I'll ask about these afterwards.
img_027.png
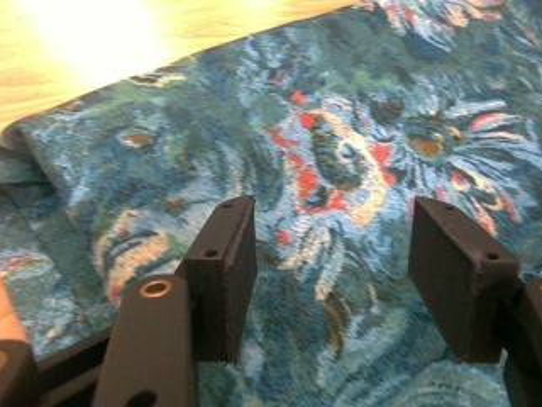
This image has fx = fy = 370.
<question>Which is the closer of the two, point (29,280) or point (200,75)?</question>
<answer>point (29,280)</answer>
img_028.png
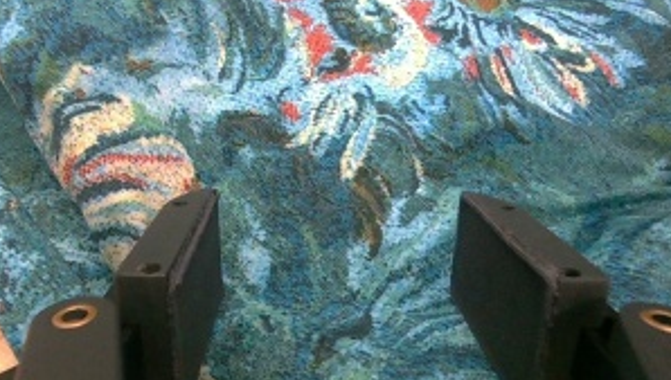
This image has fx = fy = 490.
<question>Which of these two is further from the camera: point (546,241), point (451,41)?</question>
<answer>point (451,41)</answer>
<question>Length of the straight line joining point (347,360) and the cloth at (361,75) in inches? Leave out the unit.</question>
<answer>3.2</answer>
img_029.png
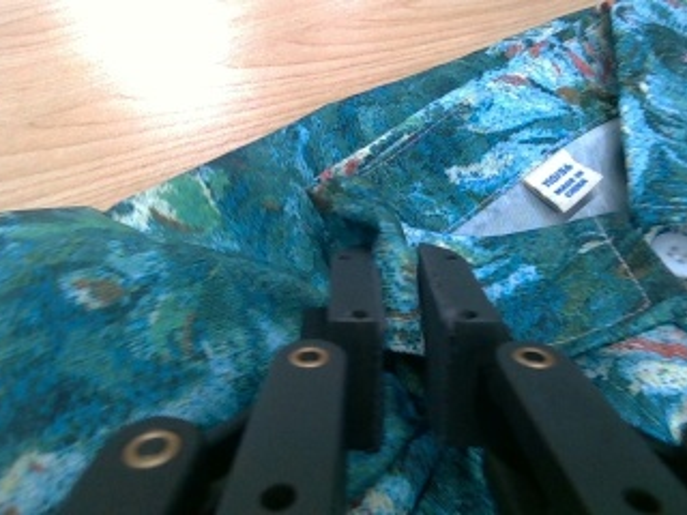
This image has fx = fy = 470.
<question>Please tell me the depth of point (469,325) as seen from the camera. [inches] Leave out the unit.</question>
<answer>2.9</answer>
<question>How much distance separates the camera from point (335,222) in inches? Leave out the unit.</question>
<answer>4.3</answer>
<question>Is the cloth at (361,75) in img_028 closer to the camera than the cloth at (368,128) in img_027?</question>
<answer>Yes</answer>
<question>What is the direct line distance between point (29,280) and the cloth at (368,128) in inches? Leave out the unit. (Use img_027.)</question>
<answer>5.9</answer>
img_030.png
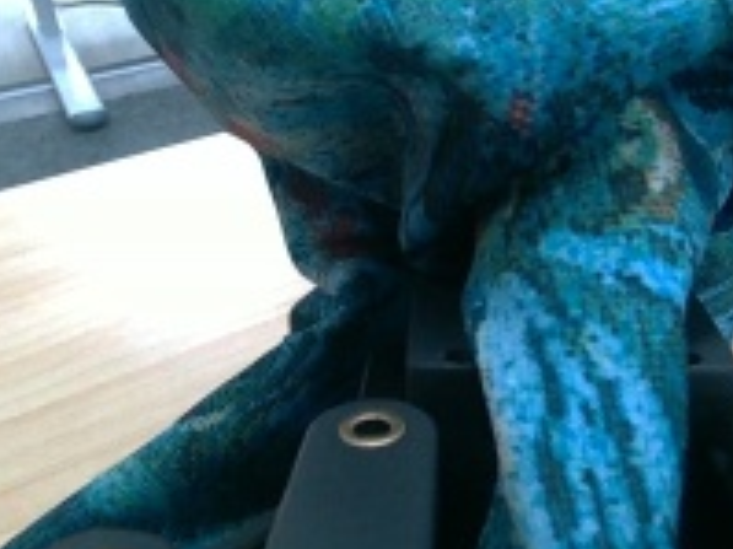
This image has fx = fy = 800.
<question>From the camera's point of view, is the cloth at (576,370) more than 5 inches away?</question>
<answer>No</answer>
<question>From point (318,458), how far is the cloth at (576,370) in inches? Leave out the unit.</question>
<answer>1.0</answer>
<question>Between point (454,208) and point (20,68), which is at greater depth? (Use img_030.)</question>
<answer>point (20,68)</answer>
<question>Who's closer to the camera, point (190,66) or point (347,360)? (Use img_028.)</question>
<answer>point (347,360)</answer>
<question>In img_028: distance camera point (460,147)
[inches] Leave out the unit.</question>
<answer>5.2</answer>
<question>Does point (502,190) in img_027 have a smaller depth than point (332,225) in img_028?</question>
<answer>No</answer>
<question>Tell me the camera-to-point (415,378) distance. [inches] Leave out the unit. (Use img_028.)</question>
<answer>3.4</answer>
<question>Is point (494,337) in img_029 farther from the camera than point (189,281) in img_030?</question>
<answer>No</answer>
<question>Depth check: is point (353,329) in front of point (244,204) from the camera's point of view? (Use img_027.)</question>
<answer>No</answer>
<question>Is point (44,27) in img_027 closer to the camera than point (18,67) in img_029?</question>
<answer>No</answer>
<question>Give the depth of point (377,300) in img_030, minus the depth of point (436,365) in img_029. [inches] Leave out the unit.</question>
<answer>1.3</answer>
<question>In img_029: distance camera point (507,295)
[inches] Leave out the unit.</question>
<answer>3.8</answer>
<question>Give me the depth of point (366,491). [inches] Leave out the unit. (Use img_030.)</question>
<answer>2.6</answer>
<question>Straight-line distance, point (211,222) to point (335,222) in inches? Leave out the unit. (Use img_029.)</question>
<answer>1.1</answer>
